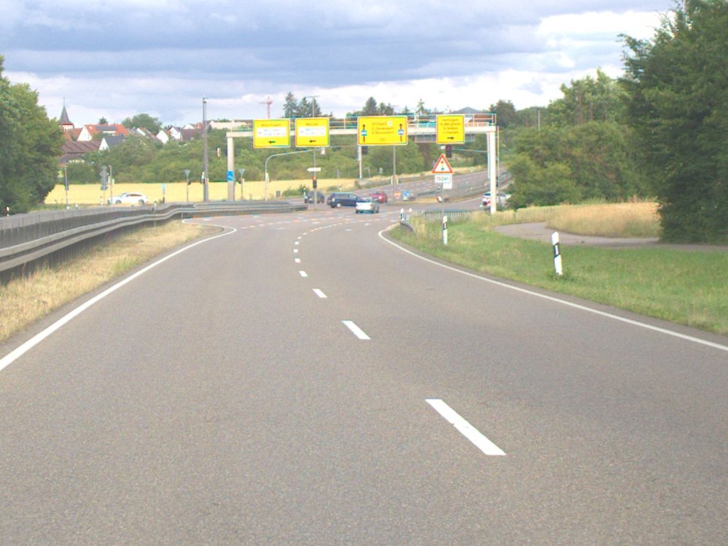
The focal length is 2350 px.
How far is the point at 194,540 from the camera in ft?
34.7

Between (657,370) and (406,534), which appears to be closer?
(406,534)

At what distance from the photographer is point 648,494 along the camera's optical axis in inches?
488

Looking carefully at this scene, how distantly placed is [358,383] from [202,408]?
101 inches

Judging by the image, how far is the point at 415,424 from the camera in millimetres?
15988

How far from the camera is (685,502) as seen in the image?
39.6 feet

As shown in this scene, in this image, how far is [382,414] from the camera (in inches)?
654

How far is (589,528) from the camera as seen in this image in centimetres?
1097

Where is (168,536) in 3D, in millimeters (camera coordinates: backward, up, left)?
(-10647, -1183, 885)

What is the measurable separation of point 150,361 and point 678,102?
4683 centimetres

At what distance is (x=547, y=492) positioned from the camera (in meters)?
12.4

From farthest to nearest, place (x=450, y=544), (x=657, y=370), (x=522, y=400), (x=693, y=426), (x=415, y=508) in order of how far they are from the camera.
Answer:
1. (x=657, y=370)
2. (x=522, y=400)
3. (x=693, y=426)
4. (x=415, y=508)
5. (x=450, y=544)

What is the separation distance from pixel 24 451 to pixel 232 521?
10.8 feet

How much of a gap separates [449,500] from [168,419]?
467cm

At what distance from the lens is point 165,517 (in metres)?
11.2

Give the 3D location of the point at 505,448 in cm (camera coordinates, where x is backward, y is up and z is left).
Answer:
(-1448, -107, -87)

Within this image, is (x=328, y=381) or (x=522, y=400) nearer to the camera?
(x=522, y=400)

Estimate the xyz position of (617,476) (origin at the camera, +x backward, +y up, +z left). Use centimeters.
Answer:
(-1312, -112, -139)

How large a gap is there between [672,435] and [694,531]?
4.57 m

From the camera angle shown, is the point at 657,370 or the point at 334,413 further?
the point at 657,370

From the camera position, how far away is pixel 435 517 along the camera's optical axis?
37.1 ft

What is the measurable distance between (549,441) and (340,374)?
5432 mm

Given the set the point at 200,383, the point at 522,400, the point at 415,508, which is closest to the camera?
the point at 415,508
